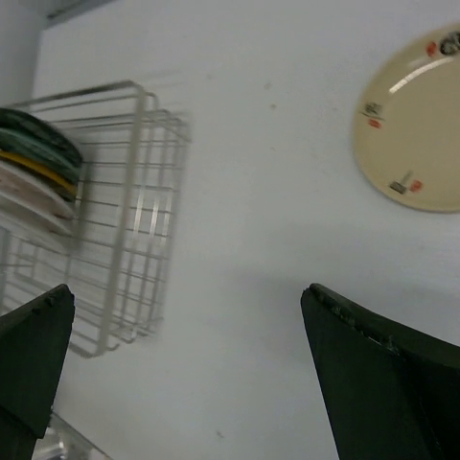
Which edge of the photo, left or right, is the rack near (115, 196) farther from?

Right.

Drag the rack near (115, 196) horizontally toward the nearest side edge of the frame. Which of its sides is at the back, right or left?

Right.

